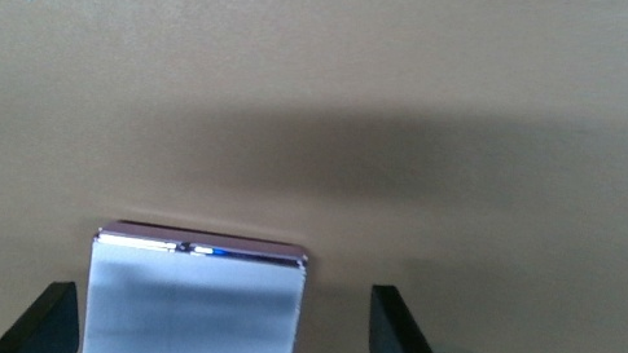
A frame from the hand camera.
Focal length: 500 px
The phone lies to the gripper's left.
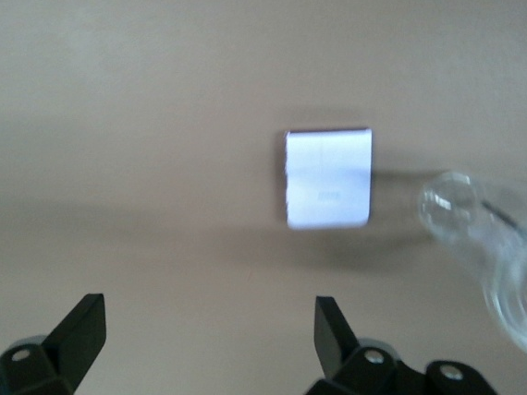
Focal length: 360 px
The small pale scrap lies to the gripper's right.
